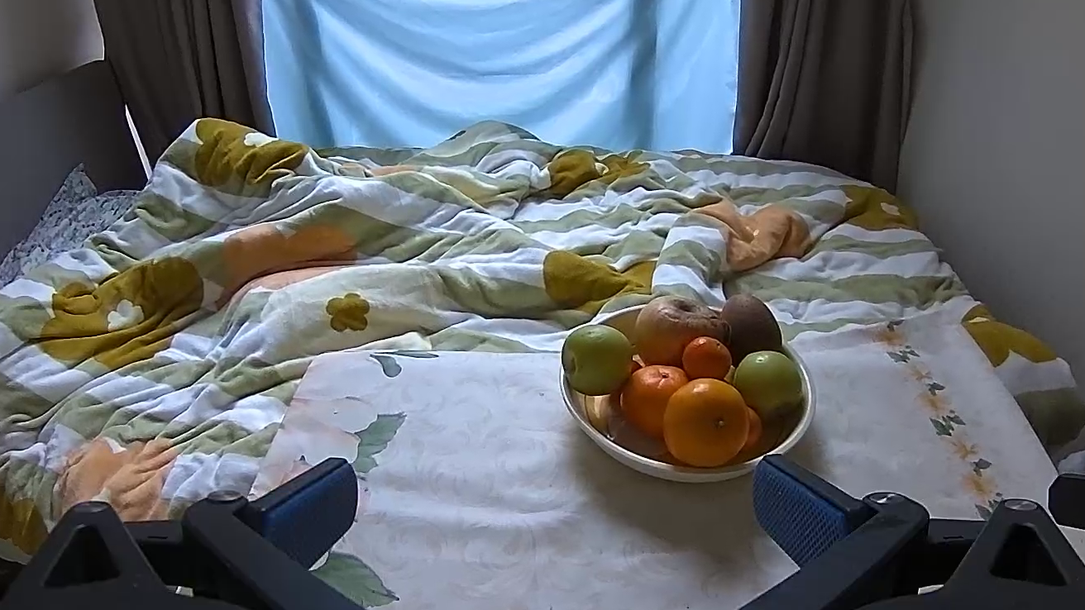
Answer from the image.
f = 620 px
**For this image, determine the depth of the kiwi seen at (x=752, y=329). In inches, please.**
The camera is 18 inches from the kiwi seen at (x=752, y=329).

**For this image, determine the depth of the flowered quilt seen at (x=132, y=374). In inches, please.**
The camera is 30 inches from the flowered quilt seen at (x=132, y=374).

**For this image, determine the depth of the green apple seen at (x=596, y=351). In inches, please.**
The camera is 17 inches from the green apple seen at (x=596, y=351).

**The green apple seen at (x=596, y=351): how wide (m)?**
About 0.05 meters, judging by the image.

